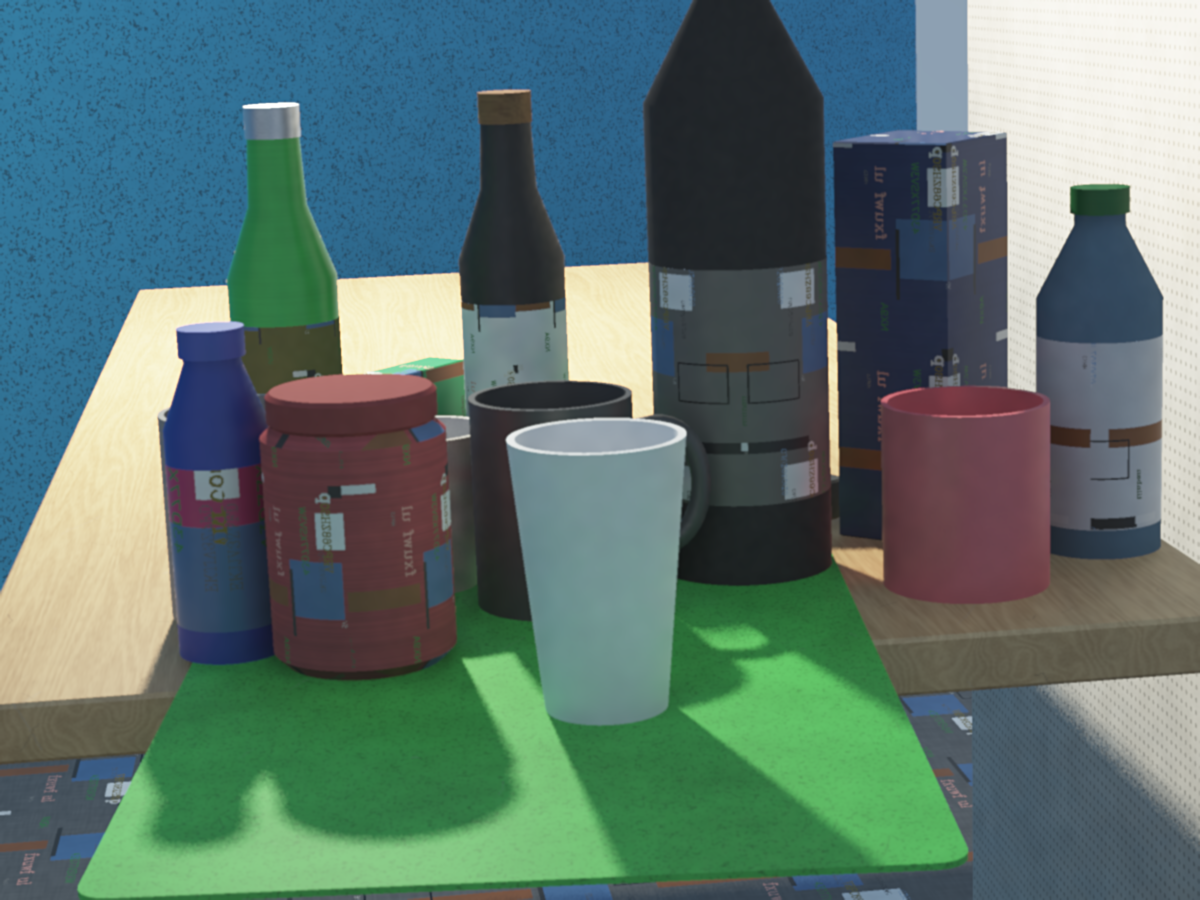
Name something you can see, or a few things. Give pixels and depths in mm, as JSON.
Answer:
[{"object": "bottle", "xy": [217, 500], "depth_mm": 1048}, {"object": "box", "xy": [913, 286], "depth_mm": 1209}]

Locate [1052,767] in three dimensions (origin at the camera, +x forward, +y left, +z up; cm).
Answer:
(226.7, -43.1, -30.3)

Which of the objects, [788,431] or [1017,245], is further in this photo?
[1017,245]

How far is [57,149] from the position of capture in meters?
4.052

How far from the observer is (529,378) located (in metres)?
1.331

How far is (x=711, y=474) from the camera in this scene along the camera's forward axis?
1.153m

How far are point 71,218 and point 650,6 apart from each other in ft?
5.541

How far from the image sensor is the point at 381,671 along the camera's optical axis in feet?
3.373

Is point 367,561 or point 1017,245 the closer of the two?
point 367,561

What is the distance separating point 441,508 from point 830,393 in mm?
668

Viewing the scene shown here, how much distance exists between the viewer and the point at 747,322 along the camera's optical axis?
1134mm

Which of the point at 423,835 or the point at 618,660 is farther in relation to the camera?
the point at 618,660

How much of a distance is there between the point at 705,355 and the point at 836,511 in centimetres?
18.2

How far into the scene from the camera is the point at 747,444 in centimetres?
114.6

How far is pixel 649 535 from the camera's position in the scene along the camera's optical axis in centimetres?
94.3

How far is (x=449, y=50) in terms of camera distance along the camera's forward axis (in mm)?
4797

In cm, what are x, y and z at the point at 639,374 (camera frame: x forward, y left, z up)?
(176.5, -2.9, 5.6)

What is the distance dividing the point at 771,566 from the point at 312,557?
25.1cm
